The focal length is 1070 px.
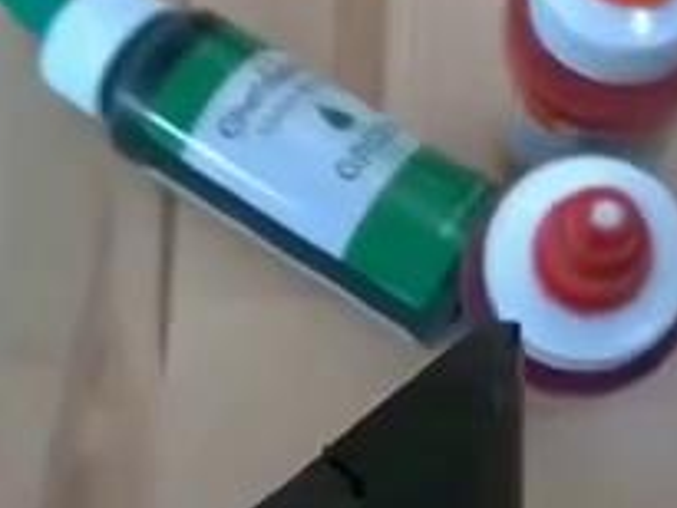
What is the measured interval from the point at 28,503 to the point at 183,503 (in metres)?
0.03

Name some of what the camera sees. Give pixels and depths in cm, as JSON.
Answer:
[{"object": "green bottle", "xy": [255, 156], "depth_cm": 20.6}]

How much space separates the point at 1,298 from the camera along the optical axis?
0.24 m

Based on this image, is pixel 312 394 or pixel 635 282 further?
pixel 312 394

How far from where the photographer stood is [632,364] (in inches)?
5.32

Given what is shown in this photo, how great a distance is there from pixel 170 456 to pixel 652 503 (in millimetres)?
99

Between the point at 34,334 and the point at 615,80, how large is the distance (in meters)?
0.14

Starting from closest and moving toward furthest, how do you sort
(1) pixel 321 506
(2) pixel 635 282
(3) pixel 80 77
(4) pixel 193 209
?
1. (1) pixel 321 506
2. (2) pixel 635 282
3. (3) pixel 80 77
4. (4) pixel 193 209

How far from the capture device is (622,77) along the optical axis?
0.15 m

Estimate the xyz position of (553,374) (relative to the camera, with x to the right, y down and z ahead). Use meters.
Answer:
(0.028, 0.016, 0.139)

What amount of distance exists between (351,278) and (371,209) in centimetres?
1.4

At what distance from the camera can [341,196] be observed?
0.20 meters

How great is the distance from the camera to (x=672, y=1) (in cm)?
13.6

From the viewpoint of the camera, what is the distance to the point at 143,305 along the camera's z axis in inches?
9.40

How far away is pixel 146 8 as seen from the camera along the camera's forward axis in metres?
0.22

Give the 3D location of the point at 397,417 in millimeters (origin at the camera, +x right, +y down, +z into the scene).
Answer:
(5, 13, 85)

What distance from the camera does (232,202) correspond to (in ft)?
0.69
